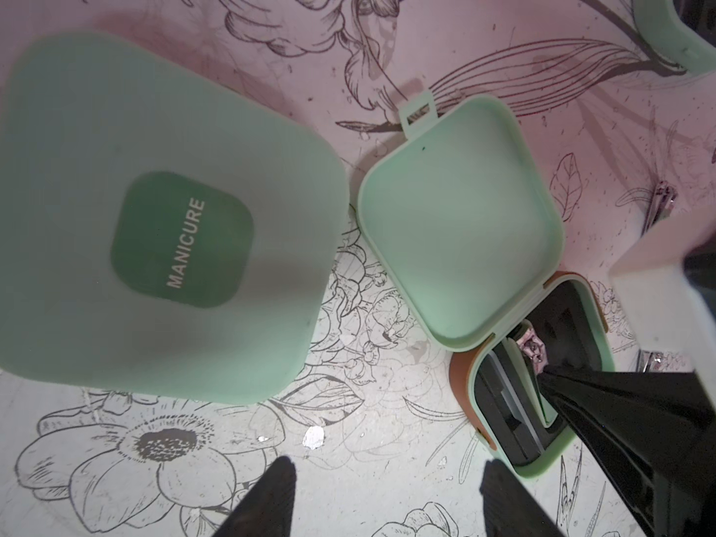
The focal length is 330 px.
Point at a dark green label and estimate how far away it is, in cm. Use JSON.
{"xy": [182, 241], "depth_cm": 11.7}
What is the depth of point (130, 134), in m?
0.107
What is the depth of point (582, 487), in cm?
27.4
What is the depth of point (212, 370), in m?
0.127
